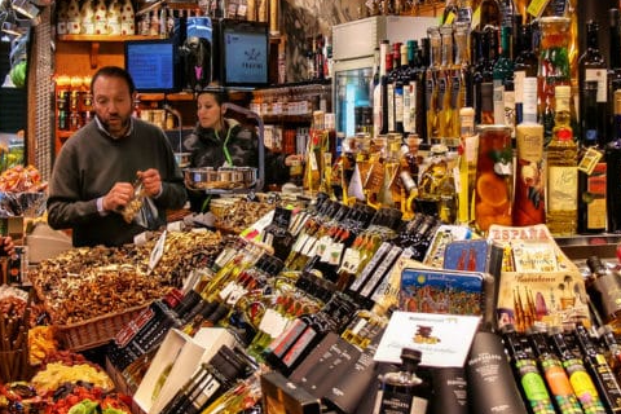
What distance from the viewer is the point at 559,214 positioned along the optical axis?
265 centimetres

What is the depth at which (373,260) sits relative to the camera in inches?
107

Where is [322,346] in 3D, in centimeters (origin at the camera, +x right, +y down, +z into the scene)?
(3, 31, 231)

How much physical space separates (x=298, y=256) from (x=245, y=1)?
738cm

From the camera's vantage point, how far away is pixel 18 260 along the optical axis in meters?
6.73

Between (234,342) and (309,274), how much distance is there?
31 centimetres

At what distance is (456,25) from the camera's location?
320 cm

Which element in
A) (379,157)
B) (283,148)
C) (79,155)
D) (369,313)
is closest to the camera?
(369,313)

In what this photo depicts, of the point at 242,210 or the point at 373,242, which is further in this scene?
the point at 242,210

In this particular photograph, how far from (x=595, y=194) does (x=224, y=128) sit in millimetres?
4881

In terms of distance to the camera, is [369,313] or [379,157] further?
[379,157]

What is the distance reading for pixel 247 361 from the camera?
2.50 m

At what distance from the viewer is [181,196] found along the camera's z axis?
5.51 meters

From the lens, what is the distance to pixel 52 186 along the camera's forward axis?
520 cm

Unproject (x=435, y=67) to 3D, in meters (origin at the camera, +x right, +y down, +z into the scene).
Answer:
(0.40, -0.45, 3.34)

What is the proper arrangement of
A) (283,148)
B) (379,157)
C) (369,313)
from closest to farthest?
(369,313) → (379,157) → (283,148)

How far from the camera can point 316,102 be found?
846 centimetres

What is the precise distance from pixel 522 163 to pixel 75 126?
8023mm

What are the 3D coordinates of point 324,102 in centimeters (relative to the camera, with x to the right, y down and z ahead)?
(10, -79, 775)

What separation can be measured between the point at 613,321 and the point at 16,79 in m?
10.2

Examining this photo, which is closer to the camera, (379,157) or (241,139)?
(379,157)

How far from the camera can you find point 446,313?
222 cm

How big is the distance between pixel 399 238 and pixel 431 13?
6046mm
